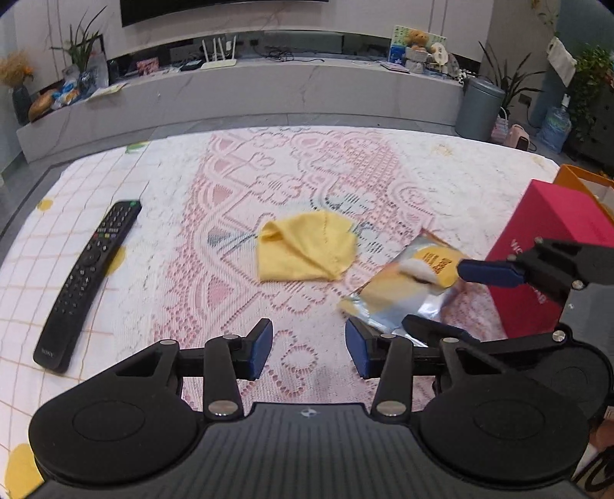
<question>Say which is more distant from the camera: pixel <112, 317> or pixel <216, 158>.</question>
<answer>Pixel <216, 158></answer>
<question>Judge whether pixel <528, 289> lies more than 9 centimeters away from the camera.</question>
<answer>Yep</answer>
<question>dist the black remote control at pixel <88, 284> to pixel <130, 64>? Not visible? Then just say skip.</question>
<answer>Around 185.9 centimeters</answer>
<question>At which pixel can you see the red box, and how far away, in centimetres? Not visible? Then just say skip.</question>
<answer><536, 217>, 17.7 centimeters</answer>
